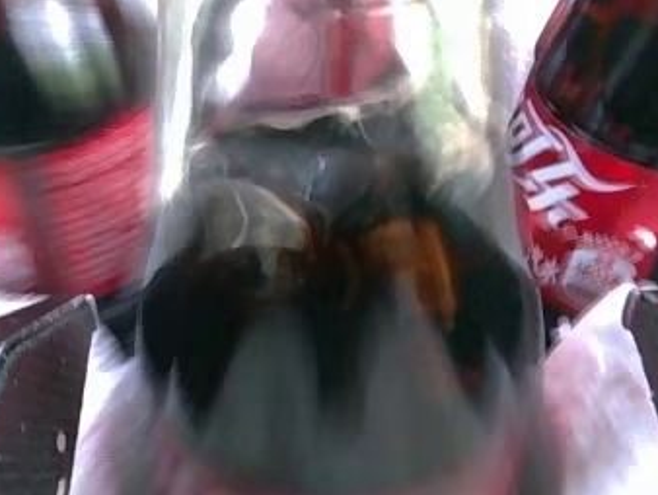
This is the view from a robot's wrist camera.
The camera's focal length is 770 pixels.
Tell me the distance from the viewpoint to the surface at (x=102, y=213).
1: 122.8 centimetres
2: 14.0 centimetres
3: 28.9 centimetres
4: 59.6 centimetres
2
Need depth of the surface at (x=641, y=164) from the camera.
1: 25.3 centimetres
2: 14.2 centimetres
2
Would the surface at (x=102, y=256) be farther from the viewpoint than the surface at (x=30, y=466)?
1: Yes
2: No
1
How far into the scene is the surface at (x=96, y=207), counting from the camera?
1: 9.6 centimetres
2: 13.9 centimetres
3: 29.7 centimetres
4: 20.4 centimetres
2
